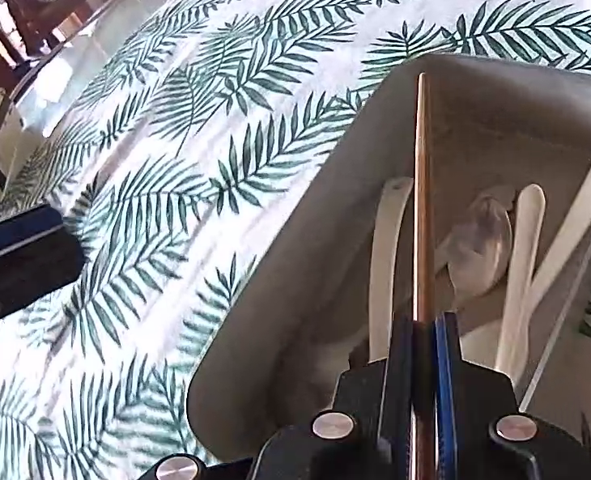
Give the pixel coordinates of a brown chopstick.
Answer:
(423,178)

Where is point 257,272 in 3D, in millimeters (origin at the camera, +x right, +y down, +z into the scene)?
(-16, 13, 208)

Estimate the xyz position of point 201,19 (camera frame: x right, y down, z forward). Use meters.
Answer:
(-0.114, -0.238, 0.511)

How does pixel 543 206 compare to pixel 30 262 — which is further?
pixel 543 206

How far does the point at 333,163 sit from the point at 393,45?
0.509 ft

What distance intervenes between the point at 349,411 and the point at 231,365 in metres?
0.129

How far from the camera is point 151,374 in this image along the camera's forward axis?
0.927 ft

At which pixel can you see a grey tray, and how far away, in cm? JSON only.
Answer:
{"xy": [532, 97], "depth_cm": 20.6}

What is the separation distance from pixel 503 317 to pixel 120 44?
23.26 inches

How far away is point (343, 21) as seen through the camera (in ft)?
1.239

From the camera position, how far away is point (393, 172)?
25.3cm

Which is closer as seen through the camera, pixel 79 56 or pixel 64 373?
pixel 64 373

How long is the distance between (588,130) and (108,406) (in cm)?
31.0

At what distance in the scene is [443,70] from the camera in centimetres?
22.8

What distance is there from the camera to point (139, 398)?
27.8 cm

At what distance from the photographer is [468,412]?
8.3cm

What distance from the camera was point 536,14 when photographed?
0.935 feet

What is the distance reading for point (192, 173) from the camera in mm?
359

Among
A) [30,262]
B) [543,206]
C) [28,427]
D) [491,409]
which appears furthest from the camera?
[28,427]
